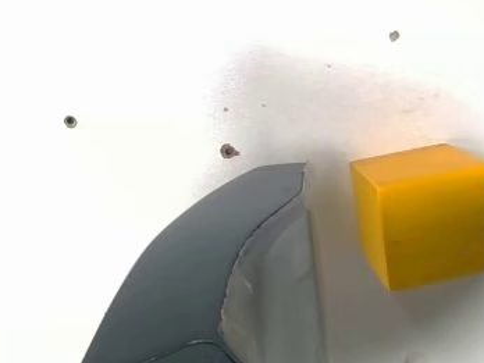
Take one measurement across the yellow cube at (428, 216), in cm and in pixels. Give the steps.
True size: about 5.1 cm
Edge pixels: (415, 150), (441, 281)
Apparent size = sqrt((441 - 415)^2 + (281 - 150)^2) = 134 px
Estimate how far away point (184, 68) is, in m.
0.196
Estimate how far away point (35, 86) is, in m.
0.191
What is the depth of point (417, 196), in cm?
18.5
